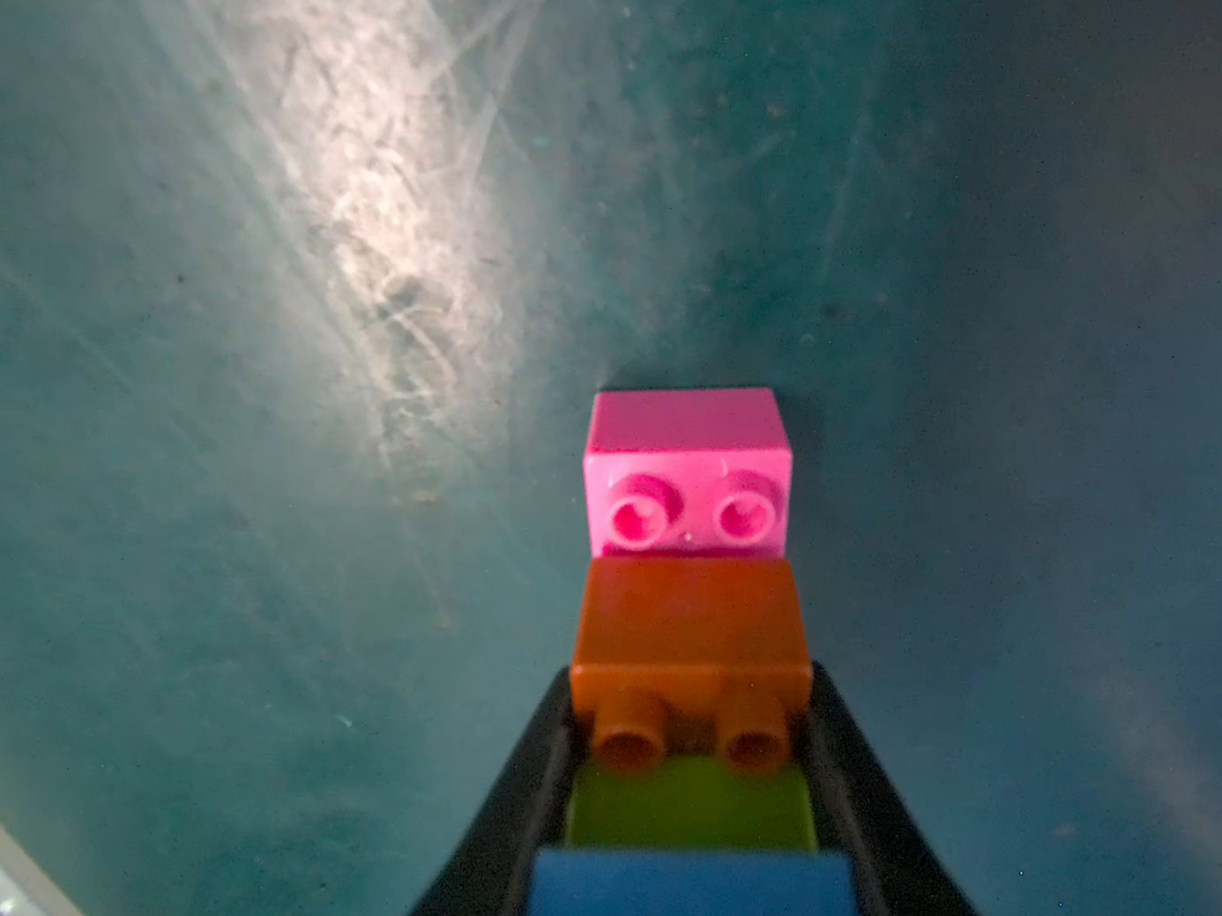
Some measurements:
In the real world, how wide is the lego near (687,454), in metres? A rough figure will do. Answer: 0.03 m
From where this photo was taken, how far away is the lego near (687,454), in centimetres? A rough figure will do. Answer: 9 cm
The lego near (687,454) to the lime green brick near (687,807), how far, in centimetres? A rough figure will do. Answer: 4 cm
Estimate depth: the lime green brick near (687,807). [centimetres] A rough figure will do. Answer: 7 cm
